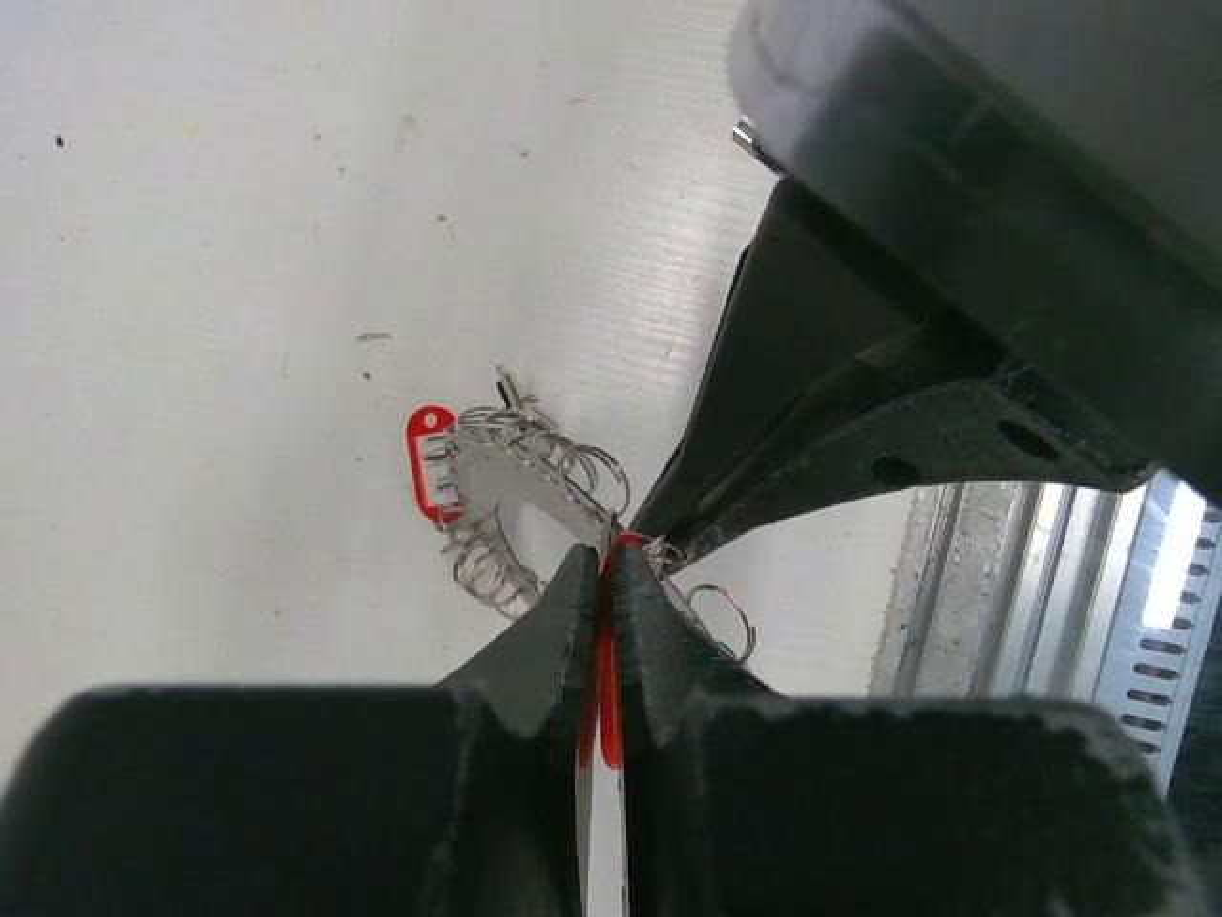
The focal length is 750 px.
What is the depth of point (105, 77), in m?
0.31
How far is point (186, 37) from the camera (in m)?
0.31
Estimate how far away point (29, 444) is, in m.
0.33
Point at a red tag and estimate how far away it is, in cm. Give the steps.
Pixel: (430, 421)
Edge pixels: (428, 405), (435, 522)
Span in pixels = sqrt((435 - 428)^2 + (522 - 405)^2) = 117 px
True span ≈ 4.9 cm
Distance from the camera = focal length * true span / span in pixels = 750 * 4.9 / 117 = 31.4 cm
